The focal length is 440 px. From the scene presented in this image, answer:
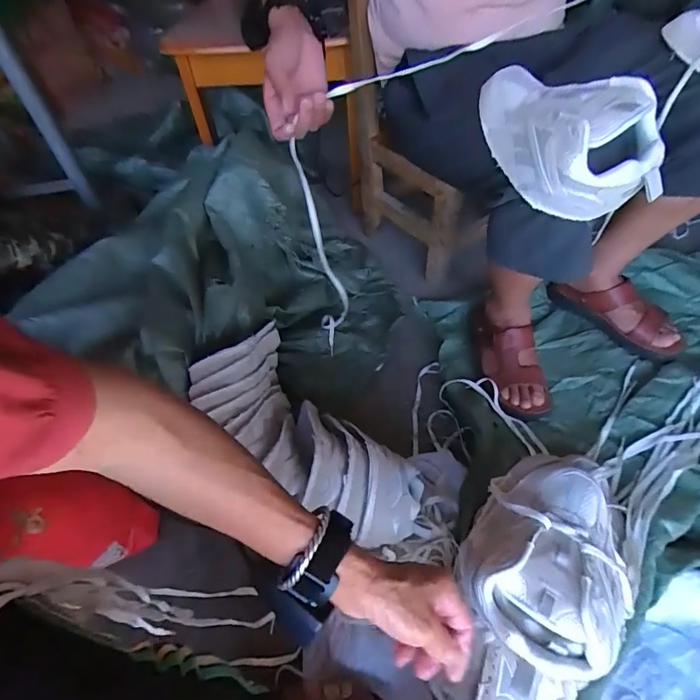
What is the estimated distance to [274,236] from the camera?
3.754 feet

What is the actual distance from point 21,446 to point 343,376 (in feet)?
2.539

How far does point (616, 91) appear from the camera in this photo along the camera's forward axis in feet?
1.561

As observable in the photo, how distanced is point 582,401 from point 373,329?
0.469 metres

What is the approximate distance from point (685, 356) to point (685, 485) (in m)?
0.327

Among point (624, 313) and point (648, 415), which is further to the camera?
point (624, 313)

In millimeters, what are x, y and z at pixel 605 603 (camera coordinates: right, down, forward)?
(248, 246, 428)

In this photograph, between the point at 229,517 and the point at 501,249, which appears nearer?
the point at 229,517

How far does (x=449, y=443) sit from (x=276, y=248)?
0.673 meters

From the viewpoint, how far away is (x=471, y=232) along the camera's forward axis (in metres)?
1.040

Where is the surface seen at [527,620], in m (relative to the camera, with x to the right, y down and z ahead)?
(0.172, 0.263, 0.428)

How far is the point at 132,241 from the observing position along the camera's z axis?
1.092m

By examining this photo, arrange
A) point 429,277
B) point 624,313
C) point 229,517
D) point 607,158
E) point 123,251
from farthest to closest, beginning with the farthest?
point 429,277, point 123,251, point 624,313, point 607,158, point 229,517

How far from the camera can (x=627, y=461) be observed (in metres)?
0.744

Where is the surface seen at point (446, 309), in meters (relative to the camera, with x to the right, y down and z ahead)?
(0.237, -0.100, 1.090)

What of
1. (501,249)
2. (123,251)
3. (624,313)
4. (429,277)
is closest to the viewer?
(501,249)

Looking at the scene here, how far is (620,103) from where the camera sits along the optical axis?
1.531ft

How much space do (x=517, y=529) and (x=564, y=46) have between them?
2.999 ft

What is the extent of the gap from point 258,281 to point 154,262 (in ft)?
0.859

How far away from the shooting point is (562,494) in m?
0.509

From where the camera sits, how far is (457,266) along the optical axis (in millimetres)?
1139

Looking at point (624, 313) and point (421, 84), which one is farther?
point (624, 313)

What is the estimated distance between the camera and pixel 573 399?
865mm
